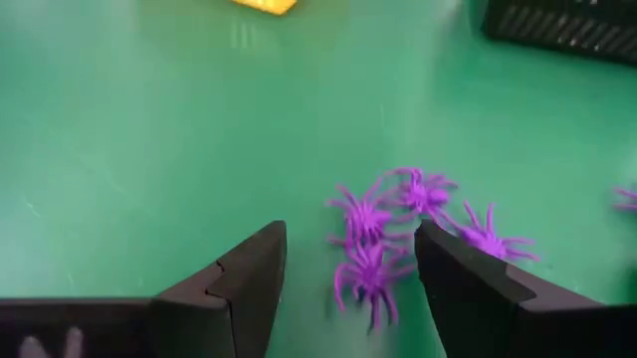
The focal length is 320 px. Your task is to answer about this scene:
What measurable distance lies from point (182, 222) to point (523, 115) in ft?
0.547

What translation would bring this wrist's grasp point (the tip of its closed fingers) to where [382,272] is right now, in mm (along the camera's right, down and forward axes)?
(12, 15, 7)

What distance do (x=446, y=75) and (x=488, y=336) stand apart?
14.6cm

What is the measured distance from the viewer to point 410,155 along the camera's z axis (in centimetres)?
14.4

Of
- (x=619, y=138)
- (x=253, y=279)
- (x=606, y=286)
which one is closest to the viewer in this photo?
(x=253, y=279)

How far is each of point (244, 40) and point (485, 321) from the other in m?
0.181

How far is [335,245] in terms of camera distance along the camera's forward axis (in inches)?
4.80

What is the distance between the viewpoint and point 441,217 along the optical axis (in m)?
0.128

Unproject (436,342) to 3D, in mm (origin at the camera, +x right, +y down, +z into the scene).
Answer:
(39, 54, 106)

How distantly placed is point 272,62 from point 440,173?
106 millimetres

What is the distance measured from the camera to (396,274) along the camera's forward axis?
0.115 metres

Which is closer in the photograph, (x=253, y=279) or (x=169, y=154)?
(x=253, y=279)

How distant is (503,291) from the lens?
0.062 metres

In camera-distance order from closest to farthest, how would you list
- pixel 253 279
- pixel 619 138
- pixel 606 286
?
1. pixel 253 279
2. pixel 606 286
3. pixel 619 138

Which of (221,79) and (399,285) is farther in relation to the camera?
(221,79)

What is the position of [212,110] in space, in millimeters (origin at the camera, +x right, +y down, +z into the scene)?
(-52, -34, 156)

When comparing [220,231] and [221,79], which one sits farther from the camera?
[221,79]

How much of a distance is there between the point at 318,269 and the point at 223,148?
0.227 feet

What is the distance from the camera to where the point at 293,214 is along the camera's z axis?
0.128 metres

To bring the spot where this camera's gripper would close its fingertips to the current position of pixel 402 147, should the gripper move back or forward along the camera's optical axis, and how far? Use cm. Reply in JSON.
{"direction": "forward", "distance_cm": 3.7}

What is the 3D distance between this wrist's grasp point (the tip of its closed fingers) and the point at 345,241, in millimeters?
13

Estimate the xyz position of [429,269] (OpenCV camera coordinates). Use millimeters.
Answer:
(32, 26, 92)

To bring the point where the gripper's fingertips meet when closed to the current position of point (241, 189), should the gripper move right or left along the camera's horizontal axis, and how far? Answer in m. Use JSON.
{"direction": "left", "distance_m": 0.043}

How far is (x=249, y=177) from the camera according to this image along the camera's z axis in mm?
137

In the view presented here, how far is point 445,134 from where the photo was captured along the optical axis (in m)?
0.152

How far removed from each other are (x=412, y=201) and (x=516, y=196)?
0.045 metres

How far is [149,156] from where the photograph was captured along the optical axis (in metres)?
0.141
